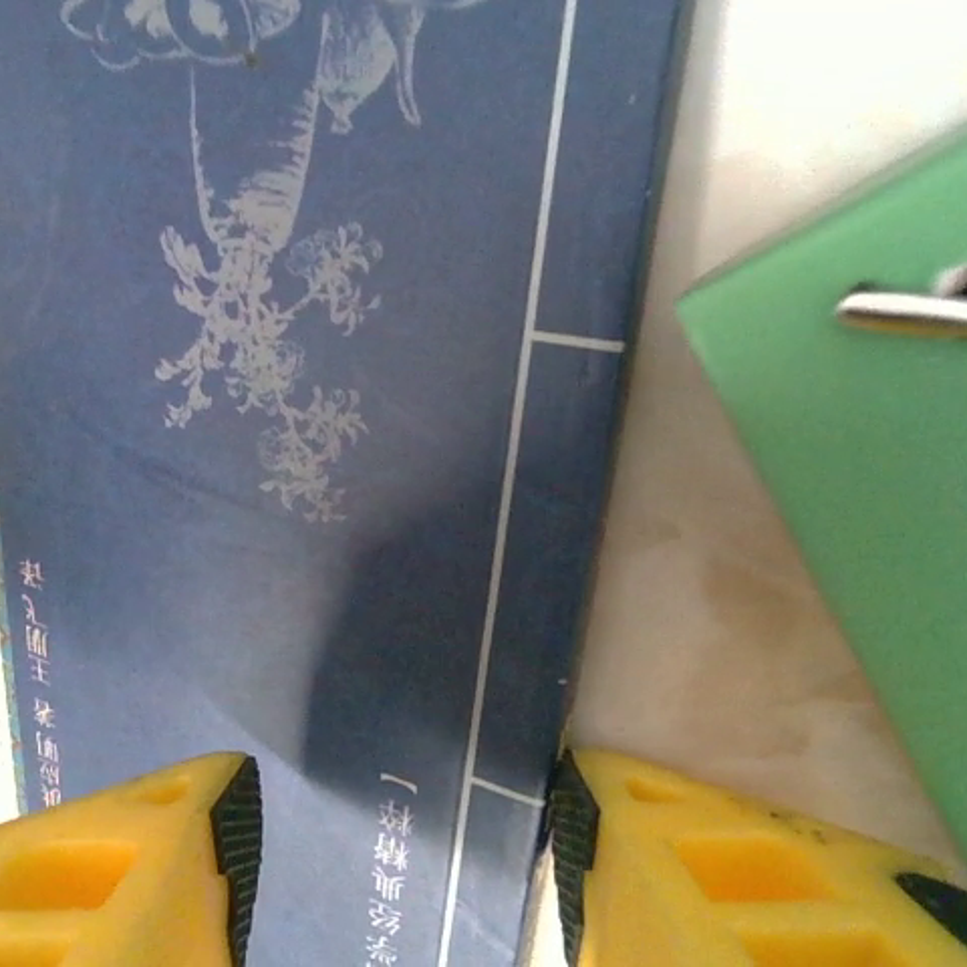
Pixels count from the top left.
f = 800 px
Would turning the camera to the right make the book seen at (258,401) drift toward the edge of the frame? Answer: yes
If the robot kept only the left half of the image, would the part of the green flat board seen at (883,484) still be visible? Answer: no
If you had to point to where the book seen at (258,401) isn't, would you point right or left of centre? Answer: right
